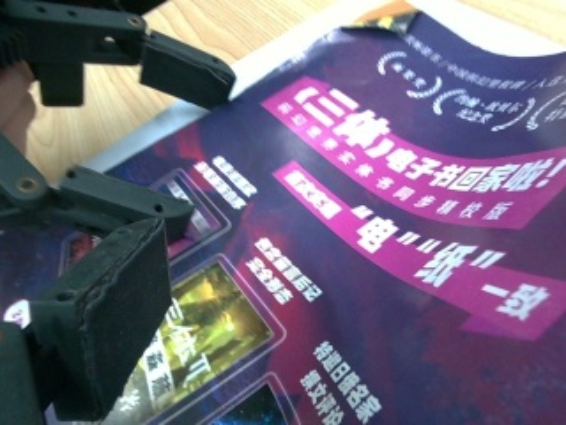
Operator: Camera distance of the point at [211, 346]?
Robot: 116 mm
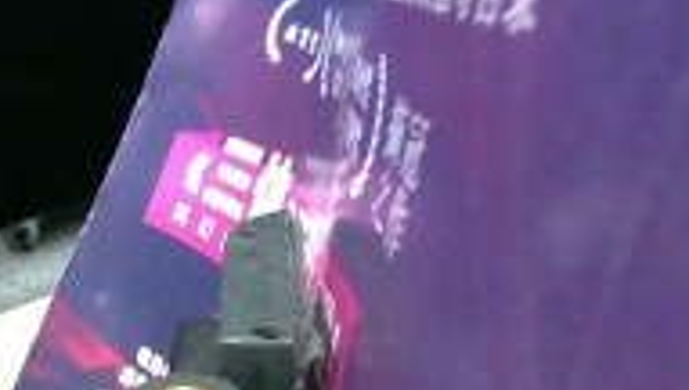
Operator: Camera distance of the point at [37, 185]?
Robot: 1432 mm
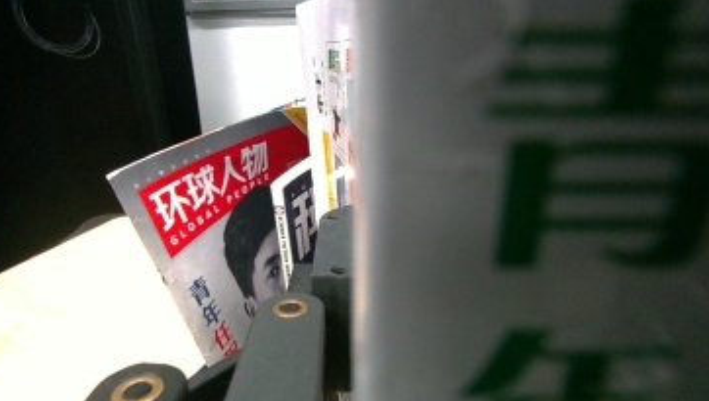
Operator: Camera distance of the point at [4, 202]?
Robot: 1429 mm
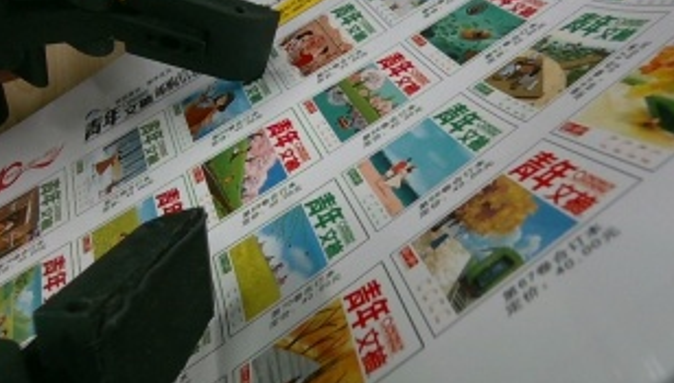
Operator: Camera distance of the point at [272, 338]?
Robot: 99 mm
